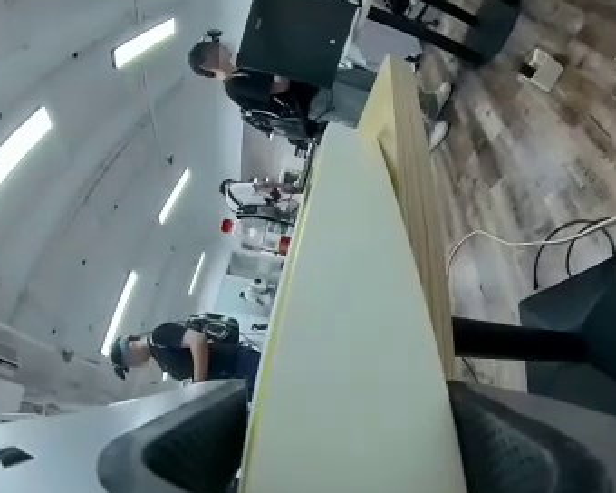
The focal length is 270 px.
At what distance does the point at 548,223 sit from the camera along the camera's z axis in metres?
0.713

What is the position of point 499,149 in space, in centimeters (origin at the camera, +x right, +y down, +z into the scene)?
(83.4, -43.7, 99.6)

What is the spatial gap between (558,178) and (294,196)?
219.8cm

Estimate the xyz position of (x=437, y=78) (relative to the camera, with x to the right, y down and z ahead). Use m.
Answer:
(0.918, -1.245, 1.682)

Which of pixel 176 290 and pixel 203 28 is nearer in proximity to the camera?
pixel 203 28

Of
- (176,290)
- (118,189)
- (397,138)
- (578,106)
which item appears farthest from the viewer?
(176,290)

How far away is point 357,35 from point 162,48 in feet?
12.536

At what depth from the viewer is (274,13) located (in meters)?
0.995

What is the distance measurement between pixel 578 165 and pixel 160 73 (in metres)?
4.941

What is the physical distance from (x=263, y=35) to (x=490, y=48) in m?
1.173

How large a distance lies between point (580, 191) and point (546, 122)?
333mm

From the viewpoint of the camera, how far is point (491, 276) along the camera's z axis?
3.103 feet

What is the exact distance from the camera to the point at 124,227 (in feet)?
13.791

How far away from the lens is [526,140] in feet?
2.747

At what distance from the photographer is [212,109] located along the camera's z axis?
182.47 inches

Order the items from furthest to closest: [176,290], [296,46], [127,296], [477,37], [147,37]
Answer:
[176,290] > [127,296] > [147,37] > [477,37] > [296,46]

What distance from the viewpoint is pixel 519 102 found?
2.899 feet

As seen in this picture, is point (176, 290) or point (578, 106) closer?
point (578, 106)

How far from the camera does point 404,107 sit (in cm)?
24.7

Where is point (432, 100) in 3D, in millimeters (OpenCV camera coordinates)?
(797, -975, 1565)

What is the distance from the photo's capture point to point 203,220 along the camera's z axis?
6165 millimetres

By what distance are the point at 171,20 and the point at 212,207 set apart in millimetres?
4027

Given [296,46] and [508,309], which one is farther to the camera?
[296,46]
